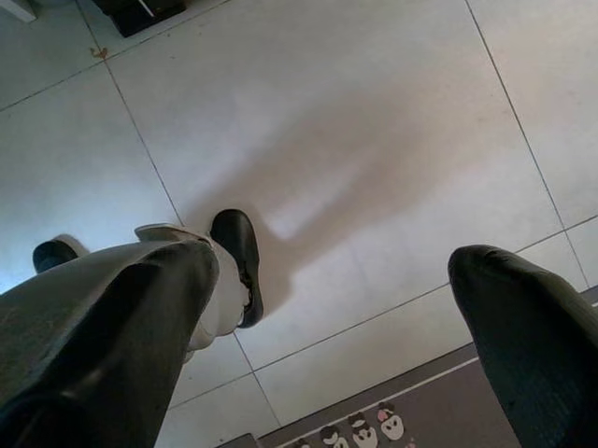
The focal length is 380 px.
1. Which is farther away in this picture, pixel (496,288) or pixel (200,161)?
Pixel (200,161)
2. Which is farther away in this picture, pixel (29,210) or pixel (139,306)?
Pixel (29,210)
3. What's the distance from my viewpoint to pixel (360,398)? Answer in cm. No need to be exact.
65 cm
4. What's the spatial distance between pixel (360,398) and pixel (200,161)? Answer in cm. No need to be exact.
49 cm
